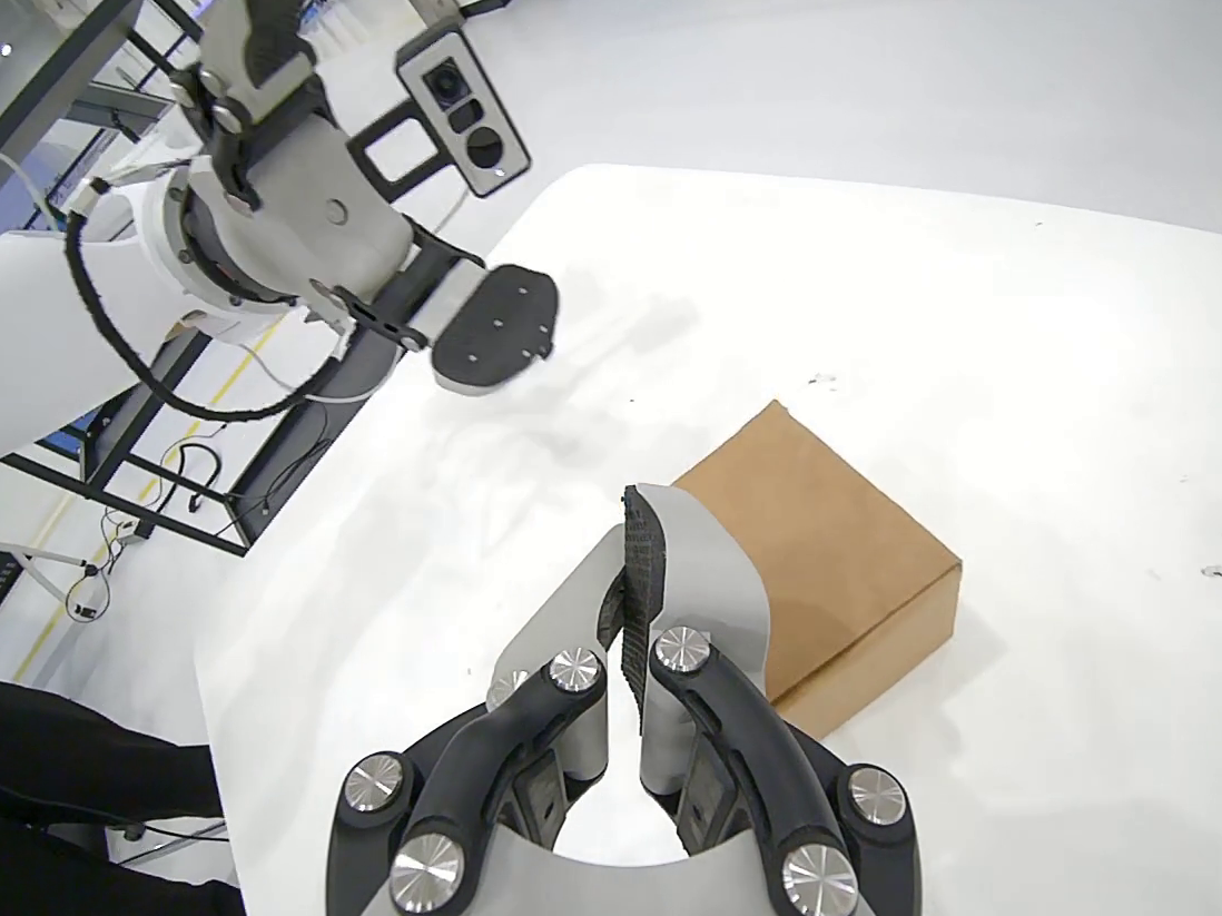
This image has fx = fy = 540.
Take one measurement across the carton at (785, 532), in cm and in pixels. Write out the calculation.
Physical size: about 10.9 cm
Endpoints: (717, 448), (903, 676)
Size in the image = sqrt((903 - 717)^2 + (676 - 448)^2) = 294 px
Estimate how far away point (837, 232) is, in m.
0.306
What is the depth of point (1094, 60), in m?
0.971
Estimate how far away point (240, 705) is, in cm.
41.8
